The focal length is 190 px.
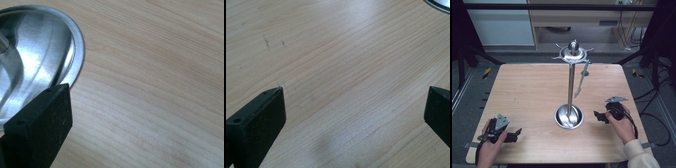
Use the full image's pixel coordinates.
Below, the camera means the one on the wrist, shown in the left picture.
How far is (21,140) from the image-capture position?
66mm

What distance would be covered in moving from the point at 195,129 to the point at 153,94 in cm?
4.4

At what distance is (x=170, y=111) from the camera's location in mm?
156

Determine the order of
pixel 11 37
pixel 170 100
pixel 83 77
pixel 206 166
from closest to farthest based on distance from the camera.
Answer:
pixel 206 166 < pixel 170 100 < pixel 83 77 < pixel 11 37

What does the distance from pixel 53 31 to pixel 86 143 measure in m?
0.12

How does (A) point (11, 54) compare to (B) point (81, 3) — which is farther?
(B) point (81, 3)

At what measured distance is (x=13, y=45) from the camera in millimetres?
202

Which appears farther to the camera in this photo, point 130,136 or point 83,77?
point 83,77

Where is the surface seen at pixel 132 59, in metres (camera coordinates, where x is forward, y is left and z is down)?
(0.185, -0.020, -0.024)

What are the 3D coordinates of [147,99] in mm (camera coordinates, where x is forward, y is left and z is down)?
(164, -31, 13)

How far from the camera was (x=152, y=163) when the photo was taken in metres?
0.14

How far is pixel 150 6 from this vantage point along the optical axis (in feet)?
0.70

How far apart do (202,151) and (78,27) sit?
0.17 meters

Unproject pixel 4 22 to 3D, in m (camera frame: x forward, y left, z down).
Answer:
(0.222, 0.117, -0.067)

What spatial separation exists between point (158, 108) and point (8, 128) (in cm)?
11.9

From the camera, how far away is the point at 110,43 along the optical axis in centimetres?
19.7

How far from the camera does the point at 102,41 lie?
0.655 feet

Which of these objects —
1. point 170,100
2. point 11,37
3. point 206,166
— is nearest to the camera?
point 206,166

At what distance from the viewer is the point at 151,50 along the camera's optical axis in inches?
7.34

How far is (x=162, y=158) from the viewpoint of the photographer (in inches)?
5.56

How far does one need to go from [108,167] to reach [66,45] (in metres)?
0.12

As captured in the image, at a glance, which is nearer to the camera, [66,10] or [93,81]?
[93,81]

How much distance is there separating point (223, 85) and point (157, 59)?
0.208 ft
